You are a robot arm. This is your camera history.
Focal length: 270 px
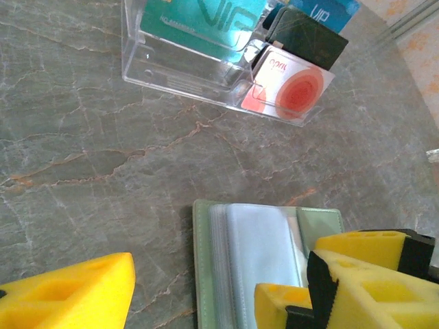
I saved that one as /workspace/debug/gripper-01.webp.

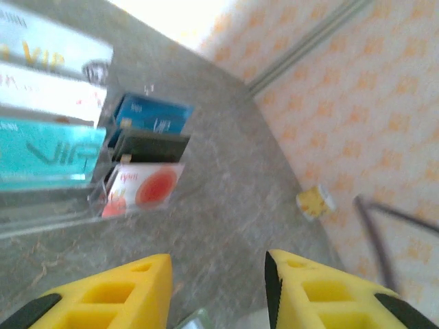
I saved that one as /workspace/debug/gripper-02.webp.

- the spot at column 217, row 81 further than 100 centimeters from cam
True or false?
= false
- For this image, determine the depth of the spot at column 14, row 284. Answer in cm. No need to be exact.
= 19
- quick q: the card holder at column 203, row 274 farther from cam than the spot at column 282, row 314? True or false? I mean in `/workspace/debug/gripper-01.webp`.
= true
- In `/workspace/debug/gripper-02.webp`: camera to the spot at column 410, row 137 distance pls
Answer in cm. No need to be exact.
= 64
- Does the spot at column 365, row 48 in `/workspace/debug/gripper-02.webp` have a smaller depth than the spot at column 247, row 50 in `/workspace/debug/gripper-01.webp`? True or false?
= false
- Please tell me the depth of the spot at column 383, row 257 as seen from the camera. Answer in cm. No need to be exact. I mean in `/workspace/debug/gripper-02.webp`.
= 65
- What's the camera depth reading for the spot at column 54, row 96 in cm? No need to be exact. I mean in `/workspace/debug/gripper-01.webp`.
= 16
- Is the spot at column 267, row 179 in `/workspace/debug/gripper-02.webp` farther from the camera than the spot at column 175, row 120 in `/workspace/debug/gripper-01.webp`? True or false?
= true
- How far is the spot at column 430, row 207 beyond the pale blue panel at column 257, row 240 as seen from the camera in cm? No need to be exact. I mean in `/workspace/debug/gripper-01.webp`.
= 23
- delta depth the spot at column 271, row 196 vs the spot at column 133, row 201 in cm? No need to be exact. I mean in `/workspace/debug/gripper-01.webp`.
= 7
